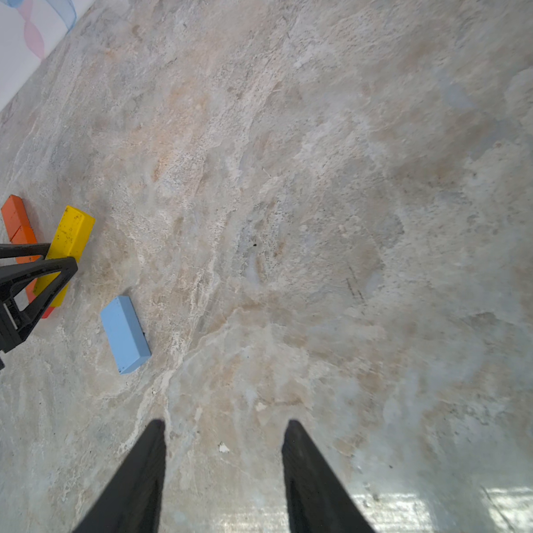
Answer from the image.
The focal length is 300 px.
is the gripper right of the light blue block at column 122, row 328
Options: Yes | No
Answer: Yes
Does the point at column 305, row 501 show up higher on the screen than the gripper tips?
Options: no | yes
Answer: no
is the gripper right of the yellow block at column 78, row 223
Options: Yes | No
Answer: Yes
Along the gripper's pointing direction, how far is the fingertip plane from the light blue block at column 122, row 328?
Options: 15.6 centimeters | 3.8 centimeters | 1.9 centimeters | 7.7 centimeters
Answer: 15.6 centimeters
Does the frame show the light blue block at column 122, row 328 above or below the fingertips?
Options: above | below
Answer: above
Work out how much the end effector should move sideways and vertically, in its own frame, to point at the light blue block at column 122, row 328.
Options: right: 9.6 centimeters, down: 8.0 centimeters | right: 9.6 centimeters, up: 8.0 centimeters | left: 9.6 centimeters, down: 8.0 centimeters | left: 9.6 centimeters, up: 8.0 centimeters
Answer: left: 9.6 centimeters, down: 8.0 centimeters
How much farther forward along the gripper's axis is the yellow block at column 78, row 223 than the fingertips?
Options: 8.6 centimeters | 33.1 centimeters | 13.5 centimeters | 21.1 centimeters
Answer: 21.1 centimeters
